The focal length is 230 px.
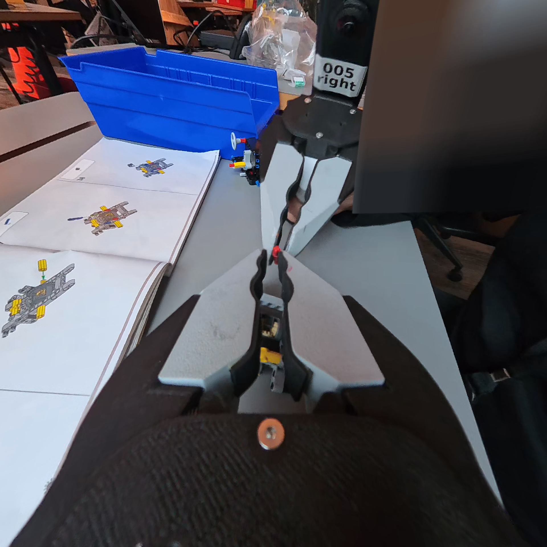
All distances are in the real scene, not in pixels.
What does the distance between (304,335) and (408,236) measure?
29.6 cm

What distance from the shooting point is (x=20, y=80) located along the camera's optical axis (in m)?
1.72

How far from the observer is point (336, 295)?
0.313ft

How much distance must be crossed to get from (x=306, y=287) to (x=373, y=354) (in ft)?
0.12

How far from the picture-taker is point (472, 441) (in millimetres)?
157

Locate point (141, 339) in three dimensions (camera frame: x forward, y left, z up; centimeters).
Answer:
(18.1, 10.4, -5.2)

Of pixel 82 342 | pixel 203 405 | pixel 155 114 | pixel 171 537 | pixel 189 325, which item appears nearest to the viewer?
pixel 171 537

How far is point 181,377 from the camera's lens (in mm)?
65

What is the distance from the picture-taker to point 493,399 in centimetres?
20.0

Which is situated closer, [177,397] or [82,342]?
[177,397]

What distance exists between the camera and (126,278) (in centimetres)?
19.5

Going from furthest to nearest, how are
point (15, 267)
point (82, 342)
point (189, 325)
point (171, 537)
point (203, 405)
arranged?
point (15, 267) → point (82, 342) → point (189, 325) → point (203, 405) → point (171, 537)

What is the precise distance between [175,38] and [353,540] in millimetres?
1067

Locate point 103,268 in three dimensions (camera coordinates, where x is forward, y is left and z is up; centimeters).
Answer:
(20.2, 14.9, 0.4)

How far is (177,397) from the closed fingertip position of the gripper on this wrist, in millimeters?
106

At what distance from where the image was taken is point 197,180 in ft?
1.10

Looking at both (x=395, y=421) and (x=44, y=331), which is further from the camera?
(x=44, y=331)

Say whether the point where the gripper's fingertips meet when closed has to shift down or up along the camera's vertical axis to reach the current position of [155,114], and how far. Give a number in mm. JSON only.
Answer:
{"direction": "up", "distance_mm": 234}

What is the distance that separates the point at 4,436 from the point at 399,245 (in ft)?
1.24

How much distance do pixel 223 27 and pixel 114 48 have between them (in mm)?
970

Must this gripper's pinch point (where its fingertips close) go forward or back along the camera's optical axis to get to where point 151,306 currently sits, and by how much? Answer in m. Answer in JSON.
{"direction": "forward", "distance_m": 0.047}

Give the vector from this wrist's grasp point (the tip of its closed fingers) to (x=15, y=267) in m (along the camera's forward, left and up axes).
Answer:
(0.043, 0.219, -0.010)

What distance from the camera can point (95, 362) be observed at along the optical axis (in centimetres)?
15.4

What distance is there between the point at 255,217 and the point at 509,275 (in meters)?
0.28

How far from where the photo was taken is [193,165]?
1.198ft

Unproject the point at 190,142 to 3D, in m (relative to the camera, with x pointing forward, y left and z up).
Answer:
(0.385, 0.139, 0.221)

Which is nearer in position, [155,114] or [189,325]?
[189,325]
